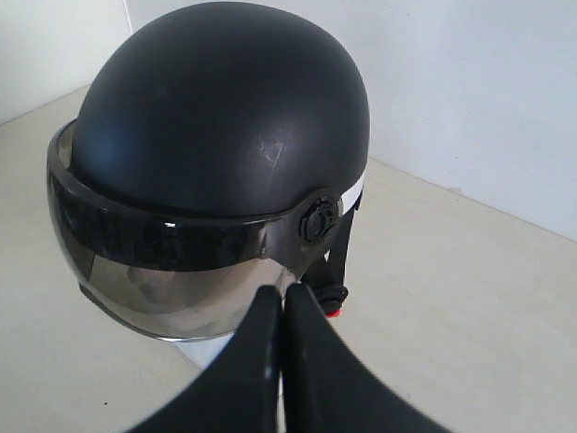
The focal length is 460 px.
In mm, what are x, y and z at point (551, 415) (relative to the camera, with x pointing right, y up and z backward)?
(277, -210, -500)

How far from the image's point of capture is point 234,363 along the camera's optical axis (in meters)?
0.081

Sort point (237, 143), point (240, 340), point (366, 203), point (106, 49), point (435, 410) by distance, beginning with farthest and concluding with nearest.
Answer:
point (106, 49) → point (366, 203) → point (435, 410) → point (237, 143) → point (240, 340)

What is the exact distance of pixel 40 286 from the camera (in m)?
0.633

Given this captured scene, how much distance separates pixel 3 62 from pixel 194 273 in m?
0.855

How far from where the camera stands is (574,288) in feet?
2.029

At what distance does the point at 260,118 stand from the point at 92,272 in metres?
0.144

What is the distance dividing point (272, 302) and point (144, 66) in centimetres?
21.8

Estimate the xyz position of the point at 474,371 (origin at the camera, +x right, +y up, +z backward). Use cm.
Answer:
(21.2, -17.6, -53.7)

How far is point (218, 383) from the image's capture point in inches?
2.95

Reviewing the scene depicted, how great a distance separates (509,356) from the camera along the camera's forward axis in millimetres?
550

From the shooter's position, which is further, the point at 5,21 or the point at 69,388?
the point at 5,21

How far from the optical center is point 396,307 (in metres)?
0.600

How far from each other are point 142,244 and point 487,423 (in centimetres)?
42.1

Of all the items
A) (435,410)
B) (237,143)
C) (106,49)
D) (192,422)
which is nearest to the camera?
(192,422)

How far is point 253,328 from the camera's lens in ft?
0.308

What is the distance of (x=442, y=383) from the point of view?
52.8 cm

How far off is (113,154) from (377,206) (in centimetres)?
52.9

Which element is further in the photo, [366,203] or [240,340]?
[366,203]

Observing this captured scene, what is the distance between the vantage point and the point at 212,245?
0.274 meters

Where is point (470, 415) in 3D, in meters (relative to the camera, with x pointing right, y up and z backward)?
(0.192, -0.210, -0.502)

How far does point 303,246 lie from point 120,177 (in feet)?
0.409

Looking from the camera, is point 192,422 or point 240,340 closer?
point 192,422
